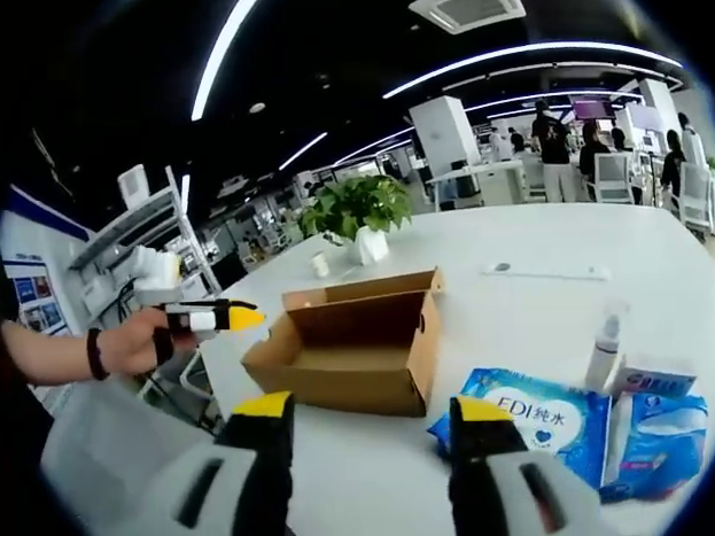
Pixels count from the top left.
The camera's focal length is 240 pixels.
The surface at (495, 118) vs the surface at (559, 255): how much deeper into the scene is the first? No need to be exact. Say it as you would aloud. Four thousand four hundred seven millimetres
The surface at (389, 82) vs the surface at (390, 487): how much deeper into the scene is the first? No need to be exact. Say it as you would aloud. Three thousand one hundred eighty millimetres
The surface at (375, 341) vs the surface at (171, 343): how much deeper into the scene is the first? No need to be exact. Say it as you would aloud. One hundred sixty-nine millimetres
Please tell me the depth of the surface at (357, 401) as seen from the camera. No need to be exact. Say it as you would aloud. Two hundred sixty-nine millimetres
